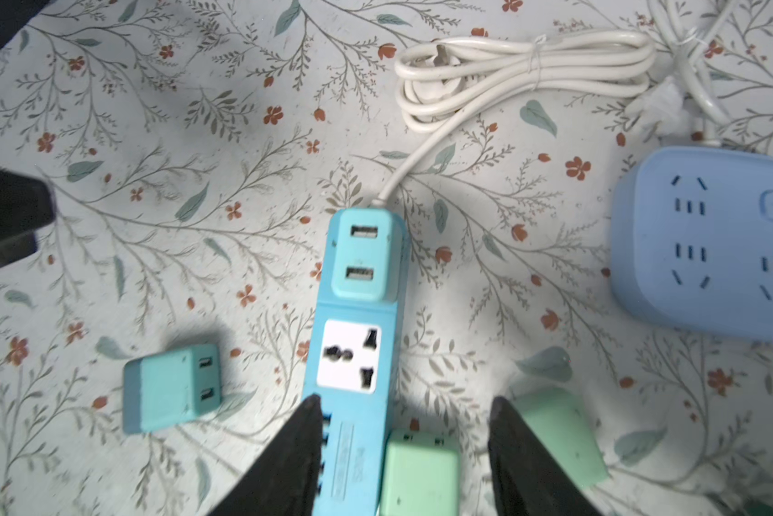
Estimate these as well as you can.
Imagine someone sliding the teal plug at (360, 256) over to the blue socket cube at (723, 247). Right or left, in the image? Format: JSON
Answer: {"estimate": "right"}
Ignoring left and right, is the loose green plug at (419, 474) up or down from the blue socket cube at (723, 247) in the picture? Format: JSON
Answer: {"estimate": "down"}
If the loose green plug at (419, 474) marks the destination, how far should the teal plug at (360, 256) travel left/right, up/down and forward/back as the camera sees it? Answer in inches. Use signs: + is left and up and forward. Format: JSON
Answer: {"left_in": -1.1, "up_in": -4.3, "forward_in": 0.9}
